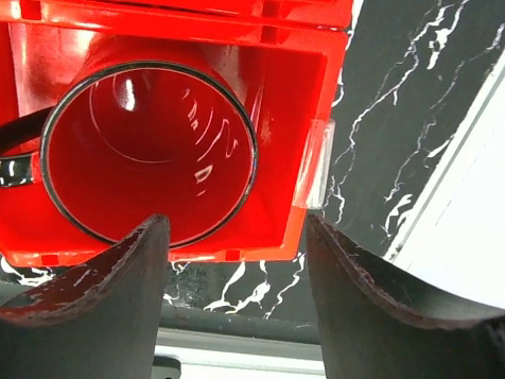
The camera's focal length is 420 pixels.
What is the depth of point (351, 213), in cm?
32.2
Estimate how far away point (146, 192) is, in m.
0.224
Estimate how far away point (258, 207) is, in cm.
23.8
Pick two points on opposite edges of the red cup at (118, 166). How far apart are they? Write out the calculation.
Actual span ≈ 8.8 cm
Edge pixels: (62, 213), (223, 80)
Span in pixels = √((223 − 62)² + (213 − 80)²) = 209 px
